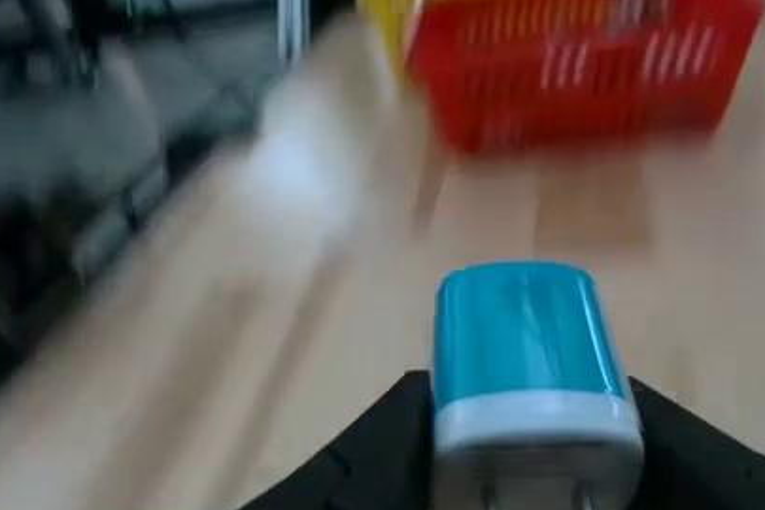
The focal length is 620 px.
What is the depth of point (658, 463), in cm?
8.1
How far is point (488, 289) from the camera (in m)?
0.097
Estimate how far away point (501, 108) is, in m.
0.272
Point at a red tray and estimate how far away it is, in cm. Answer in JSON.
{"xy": [554, 63], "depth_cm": 25.5}
